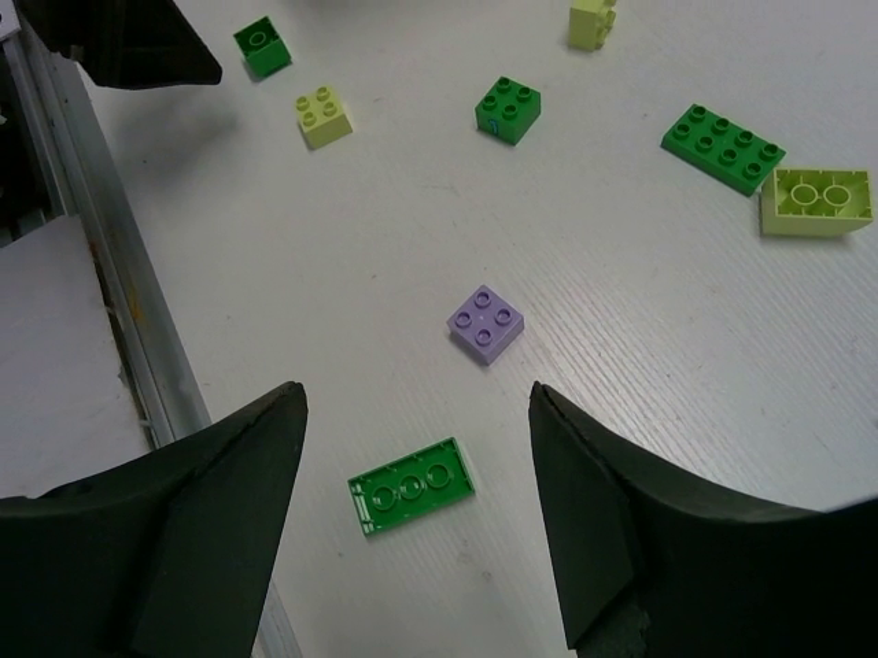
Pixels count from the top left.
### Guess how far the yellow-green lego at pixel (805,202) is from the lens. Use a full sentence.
Looking through the camera, the yellow-green lego at pixel (805,202) is about 0.303 meters away.

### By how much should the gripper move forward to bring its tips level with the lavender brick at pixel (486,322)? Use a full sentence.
In the pointing direction, the distance still to close between the jaws and the lavender brick at pixel (486,322) is 0.117 meters.

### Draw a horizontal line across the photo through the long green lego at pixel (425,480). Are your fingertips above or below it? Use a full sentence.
In the photo, the fingertips are above the long green lego at pixel (425,480).

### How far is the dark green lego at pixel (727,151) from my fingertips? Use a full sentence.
From the fingertips, the distance to the dark green lego at pixel (727,151) comes to 0.280 meters.

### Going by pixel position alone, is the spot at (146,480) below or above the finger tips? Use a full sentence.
The spot at (146,480) appears below the finger tips in the picture.

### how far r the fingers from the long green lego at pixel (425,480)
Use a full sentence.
The long green lego at pixel (425,480) is located 0.158 meters from the end effector's fingertips.

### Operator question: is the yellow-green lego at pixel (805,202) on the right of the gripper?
yes

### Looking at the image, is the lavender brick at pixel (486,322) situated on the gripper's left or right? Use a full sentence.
Relative to the gripper, the lavender brick at pixel (486,322) is on the right.

